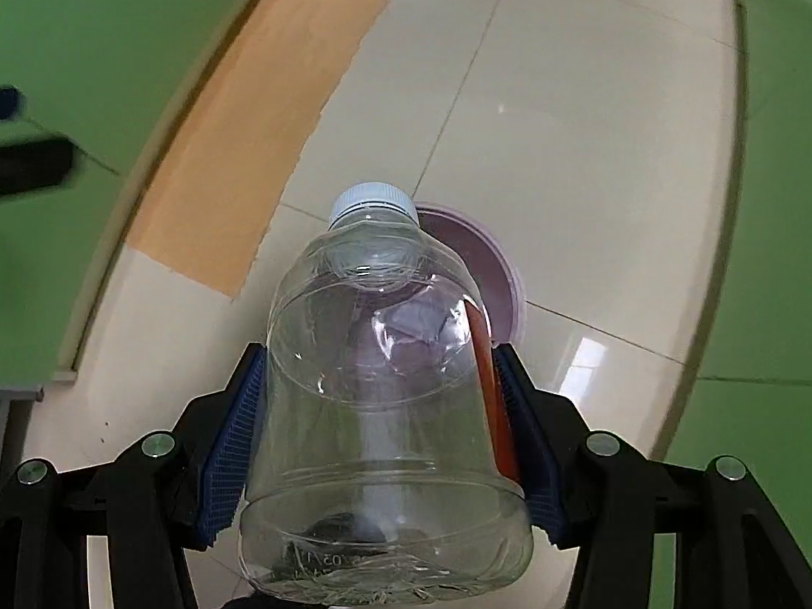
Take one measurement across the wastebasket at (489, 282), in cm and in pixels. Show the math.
True size ≈ 13.3 cm
Opposite edges: (441, 207), (519, 329)
Size in pixels = √((519 - 441)² + (329 - 207)²) = 145 px
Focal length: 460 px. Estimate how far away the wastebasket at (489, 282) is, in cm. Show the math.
Depth = focal length × true size / size in pixels = 460 × 13.3 / 145 = 42.2 cm
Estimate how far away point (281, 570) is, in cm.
6.7
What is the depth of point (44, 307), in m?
0.602
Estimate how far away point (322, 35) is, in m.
0.767
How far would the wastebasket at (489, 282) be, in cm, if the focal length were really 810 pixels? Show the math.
Depth = focal length × true size / size in pixels = 810 × 13.3 / 145 = 74.3 cm
